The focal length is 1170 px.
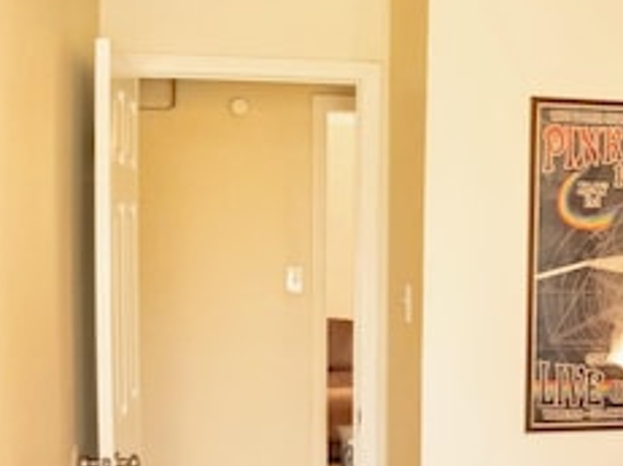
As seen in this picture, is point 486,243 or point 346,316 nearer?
point 486,243

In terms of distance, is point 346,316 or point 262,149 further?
point 346,316

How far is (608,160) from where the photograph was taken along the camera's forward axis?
335 centimetres

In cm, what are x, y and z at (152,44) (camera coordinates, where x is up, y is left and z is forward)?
(60, 49, 395)

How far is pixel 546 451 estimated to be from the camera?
3.35 metres

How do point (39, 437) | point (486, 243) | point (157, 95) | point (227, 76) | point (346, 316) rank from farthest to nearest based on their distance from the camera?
point (346, 316), point (157, 95), point (227, 76), point (486, 243), point (39, 437)

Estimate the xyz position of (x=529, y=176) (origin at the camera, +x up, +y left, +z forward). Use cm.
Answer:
(17, -63, 333)

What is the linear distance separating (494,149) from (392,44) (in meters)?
0.76

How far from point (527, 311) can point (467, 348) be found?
0.20 metres

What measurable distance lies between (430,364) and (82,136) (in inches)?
46.6

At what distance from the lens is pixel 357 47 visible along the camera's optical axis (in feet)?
13.1

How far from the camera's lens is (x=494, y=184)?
3333 millimetres

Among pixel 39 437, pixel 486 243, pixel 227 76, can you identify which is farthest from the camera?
pixel 227 76

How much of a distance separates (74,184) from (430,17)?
108cm

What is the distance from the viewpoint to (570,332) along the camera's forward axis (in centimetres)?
334

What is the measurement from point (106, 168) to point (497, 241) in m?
1.07

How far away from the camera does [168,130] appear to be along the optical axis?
5.12 m

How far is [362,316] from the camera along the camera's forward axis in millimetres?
4062

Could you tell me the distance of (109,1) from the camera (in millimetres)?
3973

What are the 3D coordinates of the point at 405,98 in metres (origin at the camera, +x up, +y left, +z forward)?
(0.42, -0.30, 3.67)

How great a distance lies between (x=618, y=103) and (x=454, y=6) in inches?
21.7

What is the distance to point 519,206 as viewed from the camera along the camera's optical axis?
334cm
